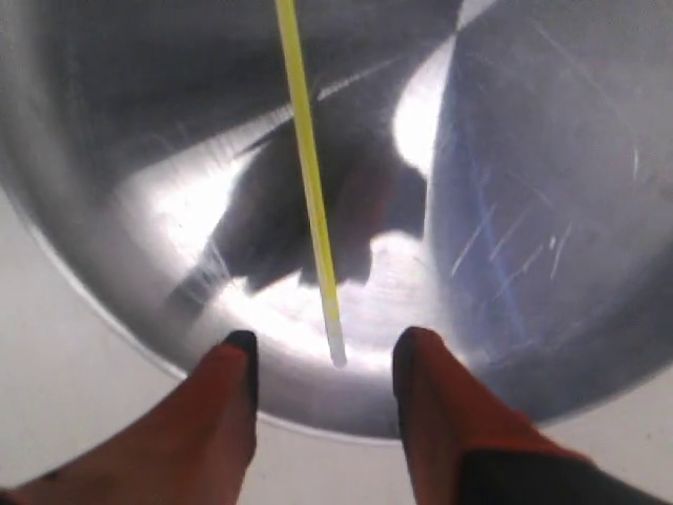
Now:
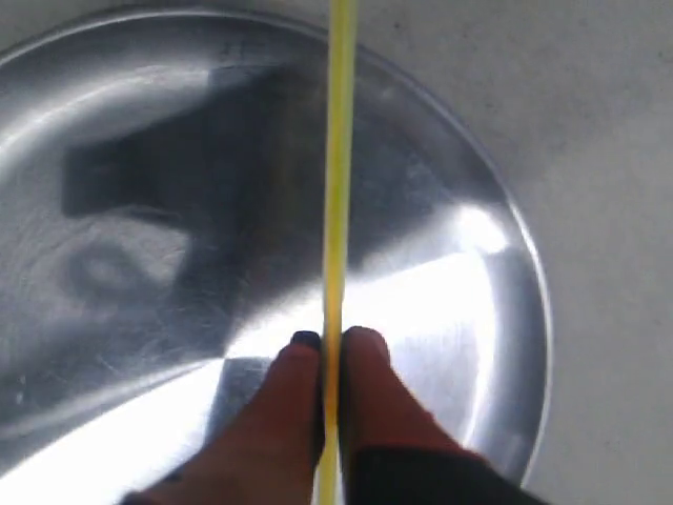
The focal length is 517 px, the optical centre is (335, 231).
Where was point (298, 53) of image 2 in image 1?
out of view
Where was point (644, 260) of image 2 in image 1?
out of view
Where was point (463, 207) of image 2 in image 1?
out of view
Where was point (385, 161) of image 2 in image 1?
out of view
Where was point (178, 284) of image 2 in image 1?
out of view
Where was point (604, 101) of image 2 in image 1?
out of view
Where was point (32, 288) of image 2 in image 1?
out of view
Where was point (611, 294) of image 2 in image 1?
out of view
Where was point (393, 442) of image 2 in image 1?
on the gripper
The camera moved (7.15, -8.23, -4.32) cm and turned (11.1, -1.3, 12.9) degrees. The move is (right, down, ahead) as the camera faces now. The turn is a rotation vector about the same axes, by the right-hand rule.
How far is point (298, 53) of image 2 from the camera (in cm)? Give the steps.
In image 1: out of view, so can't triangulate
Depth by eye ≈ 18.3 cm
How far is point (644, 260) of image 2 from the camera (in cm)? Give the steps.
In image 1: out of view, so can't triangulate
Depth by eye ≈ 22.1 cm
